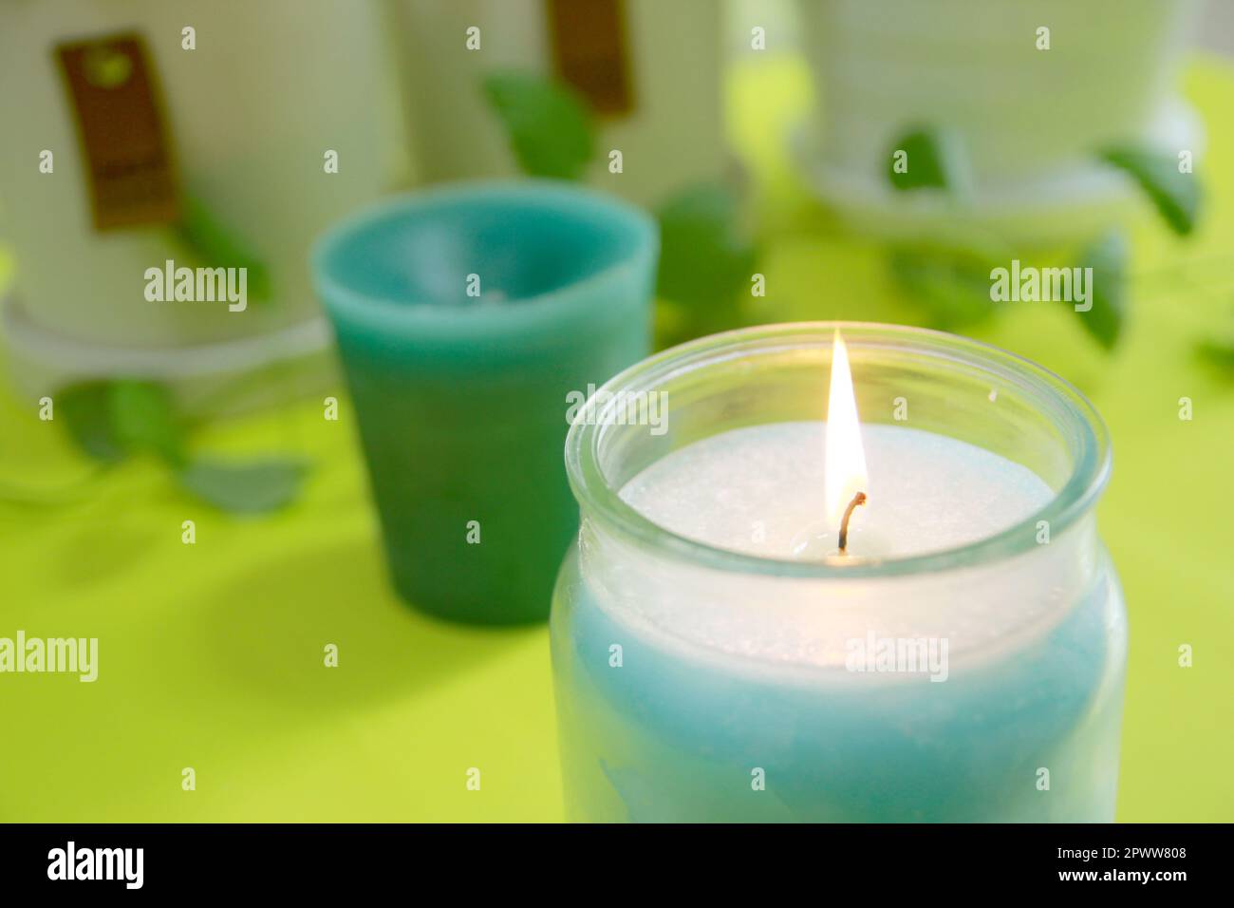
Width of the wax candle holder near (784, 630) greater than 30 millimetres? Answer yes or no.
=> yes
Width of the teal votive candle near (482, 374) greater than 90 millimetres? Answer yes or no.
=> no
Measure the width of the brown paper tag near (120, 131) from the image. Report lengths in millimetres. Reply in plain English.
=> In reality, the brown paper tag near (120, 131) is 16 millimetres wide.
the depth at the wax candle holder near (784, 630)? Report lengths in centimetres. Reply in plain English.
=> The wax candle holder near (784, 630) is at a depth of 23.9 centimetres.
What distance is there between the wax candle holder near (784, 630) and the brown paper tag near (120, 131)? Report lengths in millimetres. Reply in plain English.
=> The wax candle holder near (784, 630) and the brown paper tag near (120, 131) are 216 millimetres apart.
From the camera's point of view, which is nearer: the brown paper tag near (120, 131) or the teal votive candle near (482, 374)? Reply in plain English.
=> Of the brown paper tag near (120, 131) and the teal votive candle near (482, 374), nearest the camera position is the teal votive candle.
